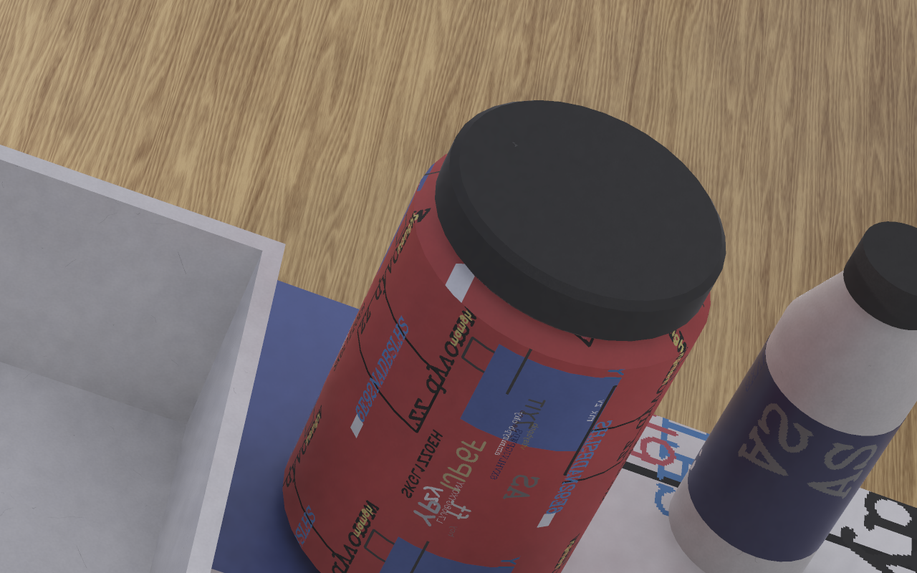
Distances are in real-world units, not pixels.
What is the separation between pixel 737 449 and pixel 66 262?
0.667ft

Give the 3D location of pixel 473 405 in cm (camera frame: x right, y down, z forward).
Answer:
(0.4, 3.1, 79.2)

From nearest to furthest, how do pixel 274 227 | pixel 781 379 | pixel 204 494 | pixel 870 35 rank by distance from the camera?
pixel 204 494
pixel 781 379
pixel 274 227
pixel 870 35

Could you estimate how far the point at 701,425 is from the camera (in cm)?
199.1

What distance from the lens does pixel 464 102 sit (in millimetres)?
2146

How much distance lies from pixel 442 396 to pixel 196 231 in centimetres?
8.7

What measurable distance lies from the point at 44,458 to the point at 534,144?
0.17 metres

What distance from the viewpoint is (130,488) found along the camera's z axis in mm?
851

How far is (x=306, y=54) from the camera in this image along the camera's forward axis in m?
2.12

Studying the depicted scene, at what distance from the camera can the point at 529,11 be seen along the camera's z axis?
2250 mm

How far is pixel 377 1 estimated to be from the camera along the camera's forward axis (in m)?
2.19

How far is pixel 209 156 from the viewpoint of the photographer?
6.585ft

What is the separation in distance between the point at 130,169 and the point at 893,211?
1.950 feet

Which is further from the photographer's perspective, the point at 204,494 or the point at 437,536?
the point at 437,536

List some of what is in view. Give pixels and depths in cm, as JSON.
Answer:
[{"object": "bottle", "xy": [807, 417], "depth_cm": 86.8}]

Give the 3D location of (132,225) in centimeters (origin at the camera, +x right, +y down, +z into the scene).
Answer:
(-8.9, -1.7, 82.9)

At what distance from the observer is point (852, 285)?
853mm

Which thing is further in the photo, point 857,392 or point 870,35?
point 870,35
